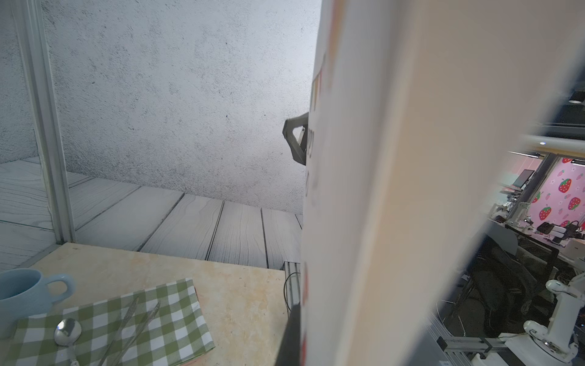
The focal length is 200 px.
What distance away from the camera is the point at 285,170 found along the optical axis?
0.689 m

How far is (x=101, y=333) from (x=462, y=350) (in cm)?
100.3

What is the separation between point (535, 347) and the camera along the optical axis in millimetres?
653

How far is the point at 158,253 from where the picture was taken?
701 mm

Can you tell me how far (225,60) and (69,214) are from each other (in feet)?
2.055

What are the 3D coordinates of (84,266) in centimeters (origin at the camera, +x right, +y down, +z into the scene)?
(-60.1, 18.7, 56.6)

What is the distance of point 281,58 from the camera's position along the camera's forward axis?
22.25 inches

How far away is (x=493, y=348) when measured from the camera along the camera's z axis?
693mm

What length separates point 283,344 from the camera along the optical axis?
78 mm

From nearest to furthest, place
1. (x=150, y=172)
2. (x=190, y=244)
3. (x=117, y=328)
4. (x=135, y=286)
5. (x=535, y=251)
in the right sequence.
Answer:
(x=117, y=328) < (x=135, y=286) < (x=150, y=172) < (x=190, y=244) < (x=535, y=251)

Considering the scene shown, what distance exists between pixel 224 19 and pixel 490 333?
6.456 ft

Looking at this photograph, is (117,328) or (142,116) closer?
(117,328)

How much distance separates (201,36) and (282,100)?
24.6 centimetres

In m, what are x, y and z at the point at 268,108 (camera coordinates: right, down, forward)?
(-0.092, -0.238, 0.607)

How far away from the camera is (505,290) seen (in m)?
1.218

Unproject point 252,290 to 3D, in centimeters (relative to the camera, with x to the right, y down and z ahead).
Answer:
(-15.0, 28.7, 65.3)

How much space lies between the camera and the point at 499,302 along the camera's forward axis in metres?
1.221

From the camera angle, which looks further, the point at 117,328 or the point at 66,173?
the point at 66,173

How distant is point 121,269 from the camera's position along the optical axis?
0.588m

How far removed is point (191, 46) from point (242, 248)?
596 mm

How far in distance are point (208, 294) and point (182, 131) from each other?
1.478ft

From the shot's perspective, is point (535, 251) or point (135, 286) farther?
point (535, 251)

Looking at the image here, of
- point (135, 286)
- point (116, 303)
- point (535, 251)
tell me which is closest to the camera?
point (116, 303)
